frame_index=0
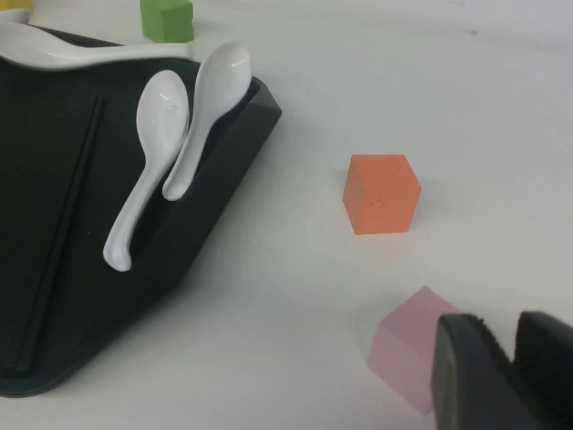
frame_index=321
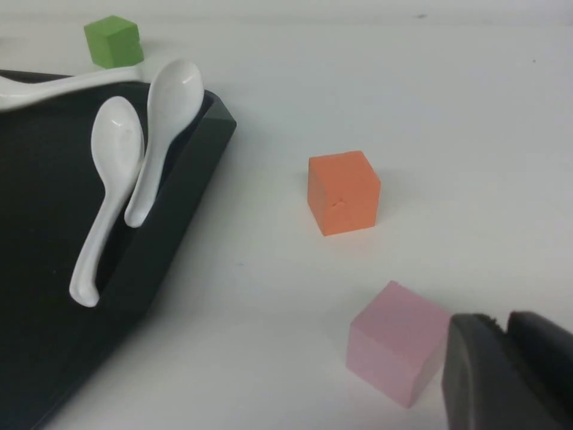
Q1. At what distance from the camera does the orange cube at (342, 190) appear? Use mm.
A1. 301 mm

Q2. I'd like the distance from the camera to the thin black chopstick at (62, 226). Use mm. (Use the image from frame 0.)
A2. 307 mm

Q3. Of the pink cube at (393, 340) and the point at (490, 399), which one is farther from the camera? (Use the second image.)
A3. the pink cube at (393, 340)

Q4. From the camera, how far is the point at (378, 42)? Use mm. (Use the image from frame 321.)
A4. 520 mm

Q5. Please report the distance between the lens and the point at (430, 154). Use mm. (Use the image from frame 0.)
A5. 393 mm

